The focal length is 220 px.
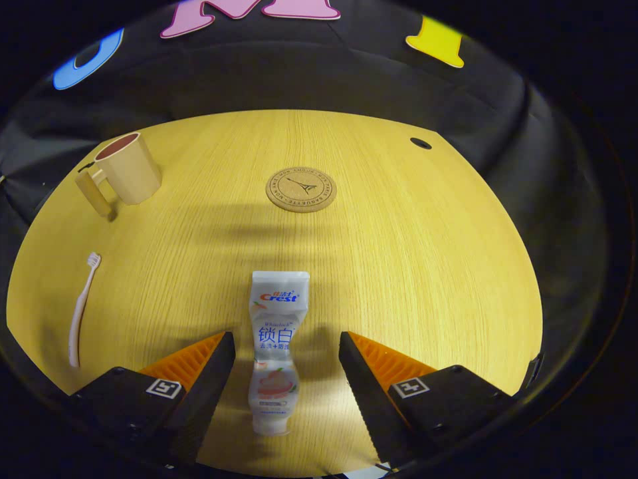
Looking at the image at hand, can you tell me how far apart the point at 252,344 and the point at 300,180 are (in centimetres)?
22.8

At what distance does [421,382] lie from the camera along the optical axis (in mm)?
67

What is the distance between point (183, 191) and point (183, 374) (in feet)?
0.841

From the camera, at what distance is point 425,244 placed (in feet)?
0.785

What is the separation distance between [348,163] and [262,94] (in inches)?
12.76

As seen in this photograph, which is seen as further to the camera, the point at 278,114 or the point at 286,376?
the point at 278,114

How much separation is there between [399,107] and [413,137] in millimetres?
109

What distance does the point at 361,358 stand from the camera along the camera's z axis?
0.351 feet

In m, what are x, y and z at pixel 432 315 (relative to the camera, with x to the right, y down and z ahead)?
(0.119, 0.085, 0.185)

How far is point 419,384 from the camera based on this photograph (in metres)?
0.066

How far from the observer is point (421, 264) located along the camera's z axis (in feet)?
0.724

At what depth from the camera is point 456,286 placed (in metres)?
0.209

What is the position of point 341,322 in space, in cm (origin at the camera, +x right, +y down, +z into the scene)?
(2.1, 8.1, 17.2)

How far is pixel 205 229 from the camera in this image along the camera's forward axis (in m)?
0.210

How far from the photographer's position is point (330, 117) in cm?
45.0

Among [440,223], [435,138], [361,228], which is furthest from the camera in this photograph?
[435,138]

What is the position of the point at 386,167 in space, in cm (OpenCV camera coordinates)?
(11.7, -13.6, 33.2)

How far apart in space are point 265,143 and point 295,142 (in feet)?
0.176

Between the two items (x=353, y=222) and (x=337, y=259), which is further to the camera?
(x=353, y=222)

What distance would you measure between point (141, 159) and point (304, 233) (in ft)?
0.785

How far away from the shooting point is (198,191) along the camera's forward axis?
0.799ft

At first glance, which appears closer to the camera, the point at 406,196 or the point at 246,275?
the point at 246,275

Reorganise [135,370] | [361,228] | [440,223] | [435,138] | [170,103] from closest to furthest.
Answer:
[135,370] → [361,228] → [440,223] → [170,103] → [435,138]
